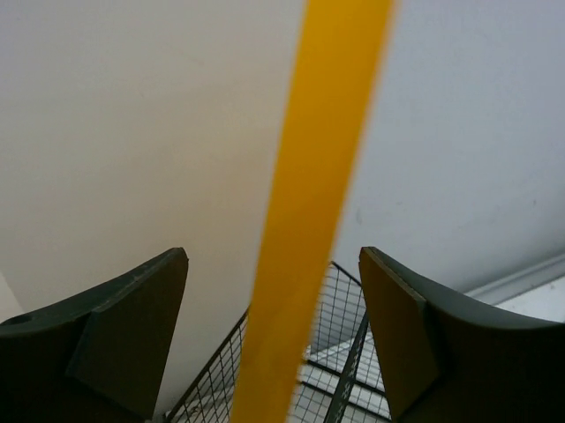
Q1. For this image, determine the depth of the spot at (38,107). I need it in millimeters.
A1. 253 millimeters

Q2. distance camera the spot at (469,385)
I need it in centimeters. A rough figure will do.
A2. 6 centimeters

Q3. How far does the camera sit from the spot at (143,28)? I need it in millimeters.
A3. 256 millimeters

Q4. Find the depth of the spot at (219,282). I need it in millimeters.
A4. 408 millimeters

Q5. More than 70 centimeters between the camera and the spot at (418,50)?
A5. no

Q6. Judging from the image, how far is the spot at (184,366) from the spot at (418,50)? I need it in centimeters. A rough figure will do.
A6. 47 centimeters

